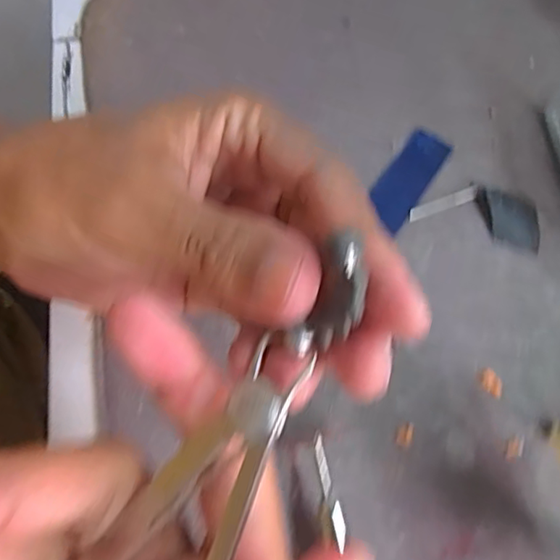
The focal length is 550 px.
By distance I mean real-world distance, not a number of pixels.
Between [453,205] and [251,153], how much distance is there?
0.443 ft

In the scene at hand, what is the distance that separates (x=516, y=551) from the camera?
211 mm

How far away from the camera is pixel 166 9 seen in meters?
0.282

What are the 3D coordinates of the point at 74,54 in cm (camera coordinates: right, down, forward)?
(-11.0, -12.1, 27.2)

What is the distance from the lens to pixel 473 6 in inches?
11.89

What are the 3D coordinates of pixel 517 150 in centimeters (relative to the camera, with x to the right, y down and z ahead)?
(11.9, -6.7, 27.2)

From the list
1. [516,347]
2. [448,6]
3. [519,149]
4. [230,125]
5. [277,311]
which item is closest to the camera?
[277,311]

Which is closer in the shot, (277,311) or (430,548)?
(277,311)

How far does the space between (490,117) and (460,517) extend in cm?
18.4

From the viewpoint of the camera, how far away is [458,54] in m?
0.291

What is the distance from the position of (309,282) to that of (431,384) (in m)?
0.128

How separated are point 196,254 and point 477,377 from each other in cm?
14.5

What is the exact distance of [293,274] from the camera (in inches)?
4.51

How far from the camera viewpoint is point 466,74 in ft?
0.938

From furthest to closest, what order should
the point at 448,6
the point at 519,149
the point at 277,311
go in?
1. the point at 448,6
2. the point at 519,149
3. the point at 277,311

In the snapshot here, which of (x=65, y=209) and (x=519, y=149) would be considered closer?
(x=65, y=209)

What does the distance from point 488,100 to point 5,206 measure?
24.1 cm

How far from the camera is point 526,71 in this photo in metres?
0.289

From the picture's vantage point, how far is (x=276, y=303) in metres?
0.119

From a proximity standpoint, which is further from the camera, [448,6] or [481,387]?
[448,6]

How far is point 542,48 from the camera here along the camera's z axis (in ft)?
0.978

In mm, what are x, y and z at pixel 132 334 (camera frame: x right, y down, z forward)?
(-33, 10, 128)

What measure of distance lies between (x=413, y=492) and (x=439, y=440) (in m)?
0.020
